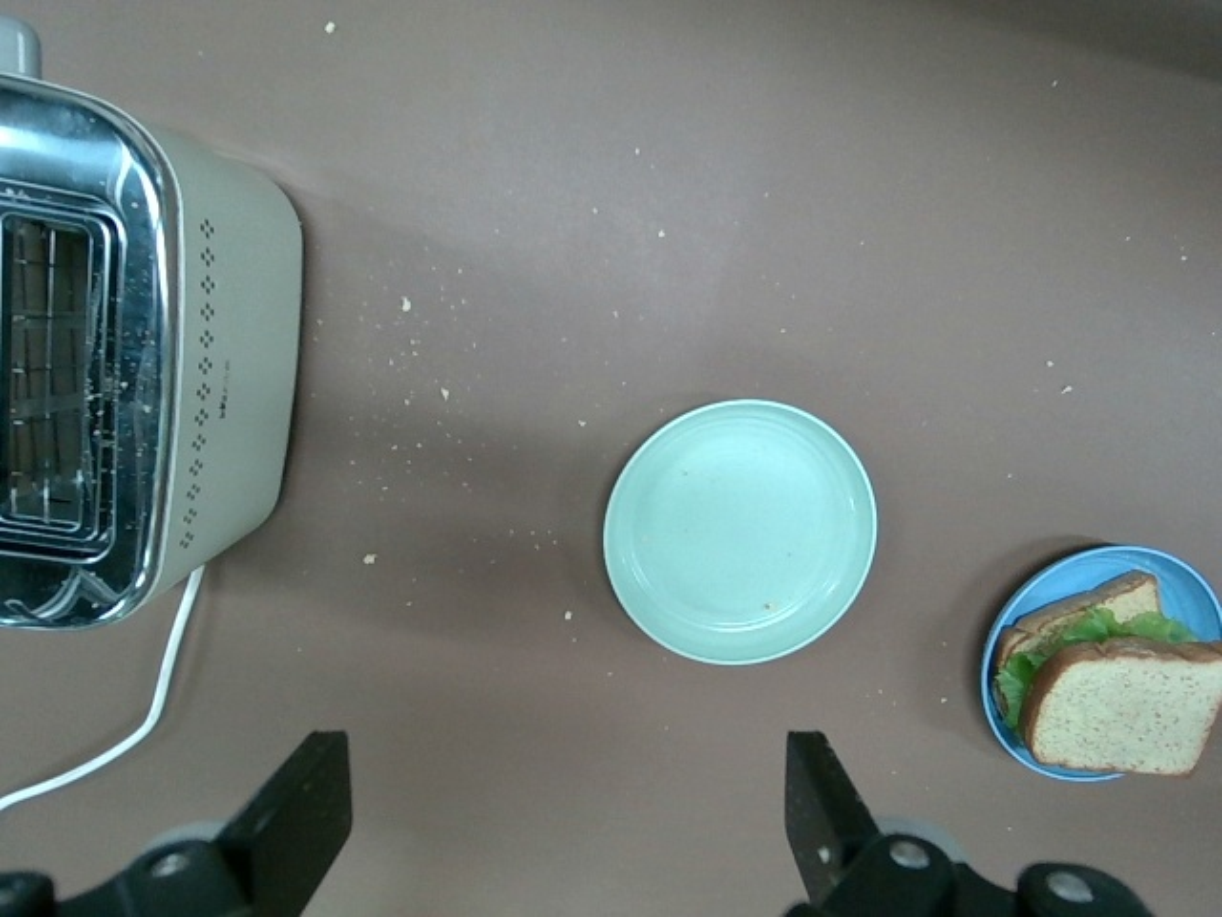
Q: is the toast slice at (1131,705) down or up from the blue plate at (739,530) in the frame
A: down
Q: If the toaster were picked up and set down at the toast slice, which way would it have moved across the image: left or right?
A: right
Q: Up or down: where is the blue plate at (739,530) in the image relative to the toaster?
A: down
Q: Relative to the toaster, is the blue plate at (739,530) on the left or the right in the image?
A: right
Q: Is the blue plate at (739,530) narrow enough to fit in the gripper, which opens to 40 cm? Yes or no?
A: yes
